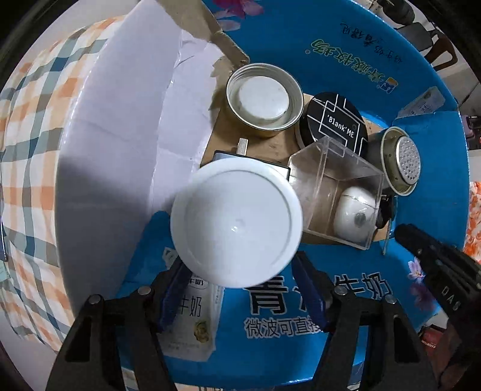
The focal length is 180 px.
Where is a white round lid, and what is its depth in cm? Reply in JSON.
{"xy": [236, 219], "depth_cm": 8.7}
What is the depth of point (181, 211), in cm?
8.2
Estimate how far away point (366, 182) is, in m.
0.15
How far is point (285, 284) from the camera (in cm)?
12.3
